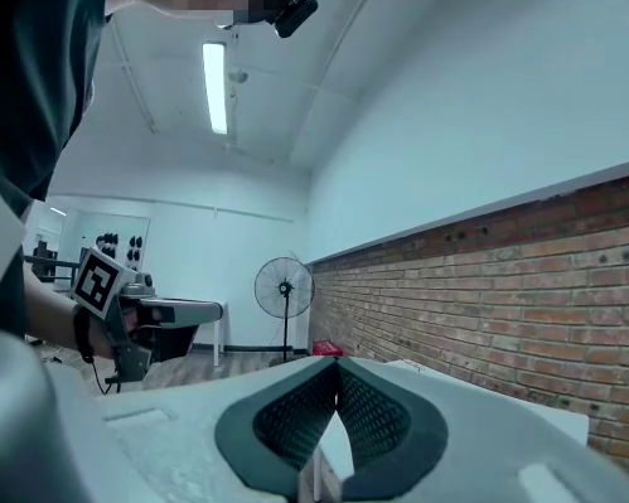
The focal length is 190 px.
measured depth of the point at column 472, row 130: 0.58 meters.
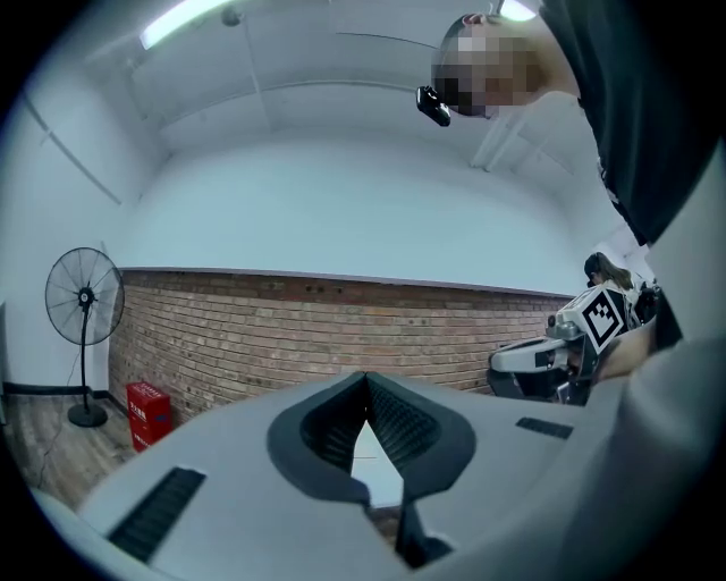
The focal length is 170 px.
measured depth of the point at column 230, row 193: 1.02 meters.
